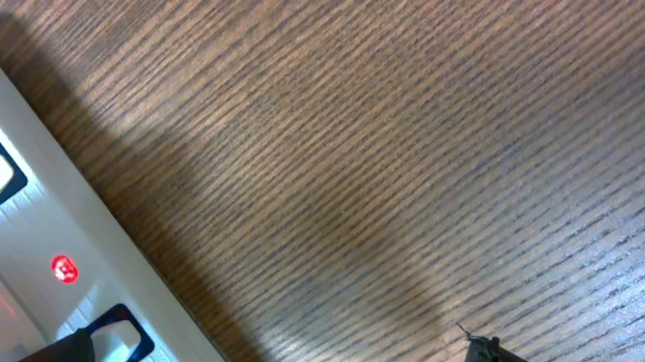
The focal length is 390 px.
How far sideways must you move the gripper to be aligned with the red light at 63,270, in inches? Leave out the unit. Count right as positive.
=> -2.2
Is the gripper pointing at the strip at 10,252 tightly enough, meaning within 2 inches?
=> no
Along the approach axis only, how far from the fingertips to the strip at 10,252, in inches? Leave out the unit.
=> 0.5
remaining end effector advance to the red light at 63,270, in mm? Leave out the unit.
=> 12
